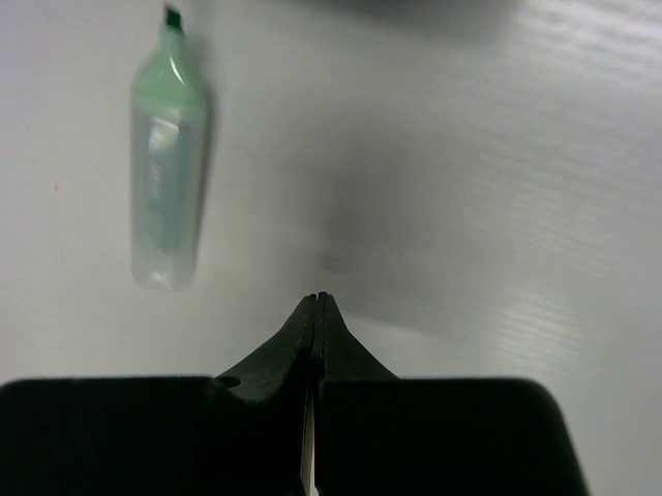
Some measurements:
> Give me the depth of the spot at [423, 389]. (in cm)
Its depth is about 3.4 cm.
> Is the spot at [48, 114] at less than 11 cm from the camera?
nope
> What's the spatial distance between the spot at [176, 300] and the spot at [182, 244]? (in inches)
Around 1.1 in, point to point.
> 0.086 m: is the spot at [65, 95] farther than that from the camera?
yep
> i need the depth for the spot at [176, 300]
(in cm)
About 18.7 cm.
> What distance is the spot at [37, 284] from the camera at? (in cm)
Somewhere near 21.1 cm.
